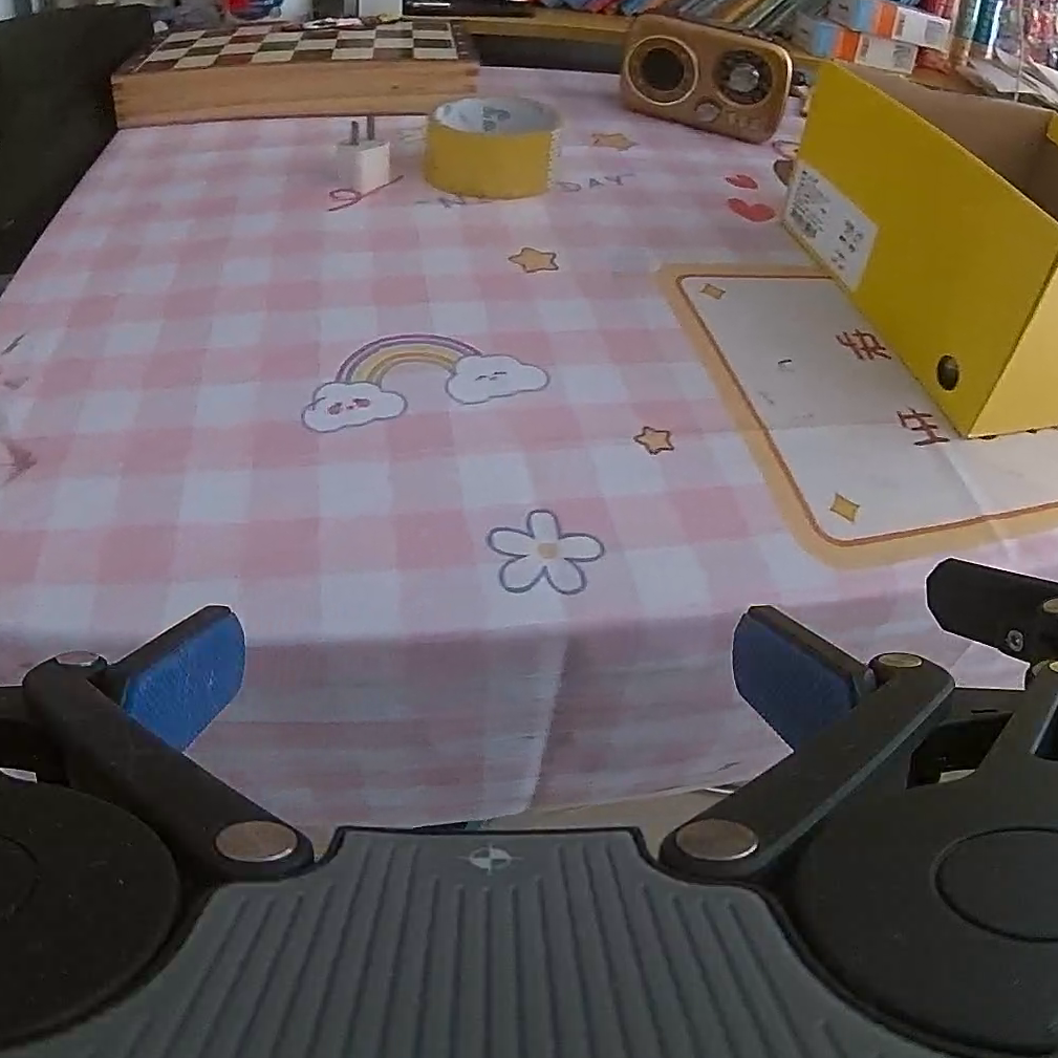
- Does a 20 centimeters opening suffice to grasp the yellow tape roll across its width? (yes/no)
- Yes
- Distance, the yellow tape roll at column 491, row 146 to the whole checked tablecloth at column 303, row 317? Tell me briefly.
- Just about 16.4 centimeters.
